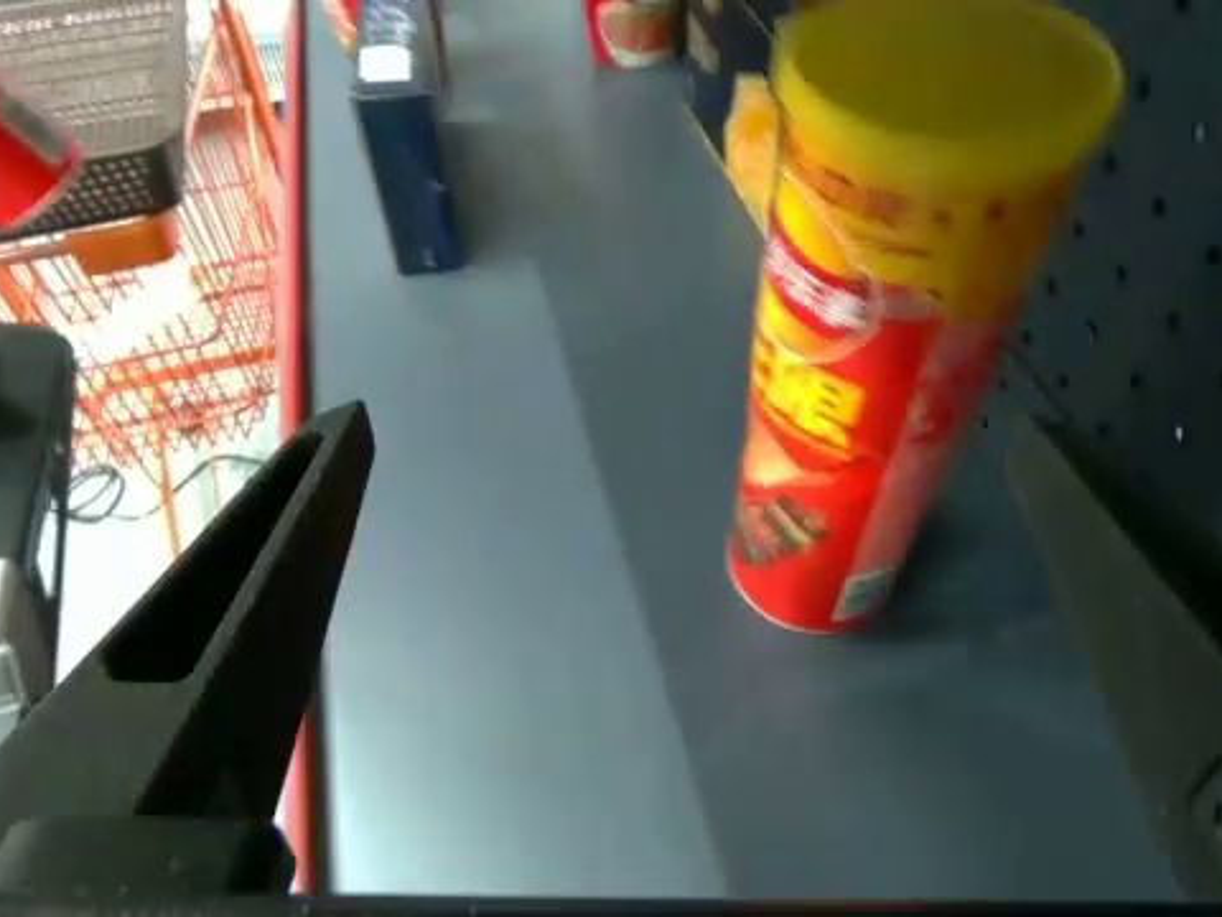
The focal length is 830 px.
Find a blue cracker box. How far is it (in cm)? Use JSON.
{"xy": [400, 39], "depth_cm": 43.6}
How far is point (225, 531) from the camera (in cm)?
9.3
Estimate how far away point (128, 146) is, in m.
0.675
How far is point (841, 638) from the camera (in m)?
0.339
